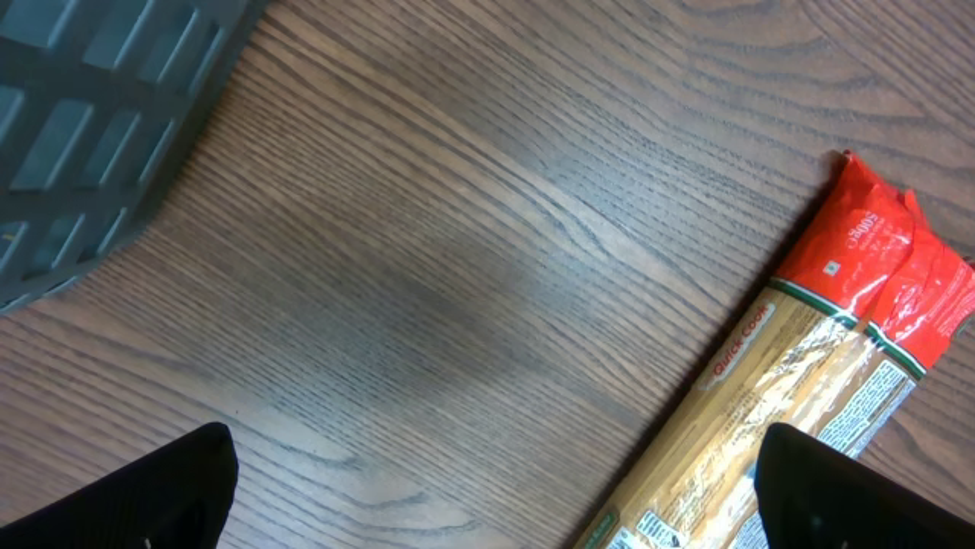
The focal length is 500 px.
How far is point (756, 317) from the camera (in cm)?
23.1
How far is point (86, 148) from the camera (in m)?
0.165
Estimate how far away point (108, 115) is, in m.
0.166
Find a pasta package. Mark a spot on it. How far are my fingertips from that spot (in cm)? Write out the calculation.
Where the fingertips would meet: at (485, 451), depth ≈ 9.5 cm
Pasta package: at (855, 317), depth ≈ 21.7 cm
Forward = object depth − fingertip depth = 21.7 − 9.5 = 12.2 cm
Right of the fingertips ≈ 16.3 cm
Down from the fingertips ≈ -1.5 cm
Total distance = √(forward² + right² + down²) = √(12.2² + 16.3² + (-1.5)²) = 20.4 cm
